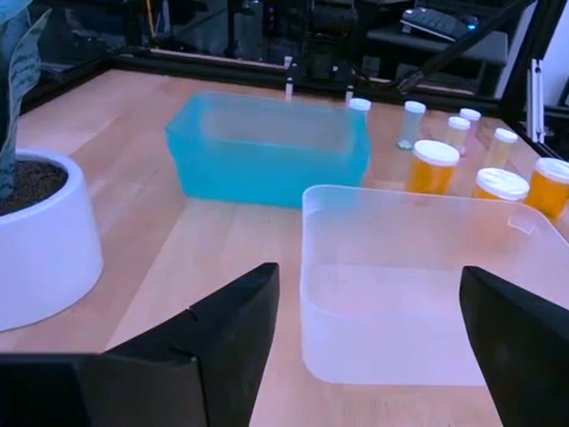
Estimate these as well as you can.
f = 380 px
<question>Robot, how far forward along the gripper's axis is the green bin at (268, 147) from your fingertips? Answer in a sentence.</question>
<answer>I'd say 247 mm.</answer>
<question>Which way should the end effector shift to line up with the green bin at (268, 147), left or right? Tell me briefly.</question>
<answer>Left for the green bin at (268, 147).</answer>
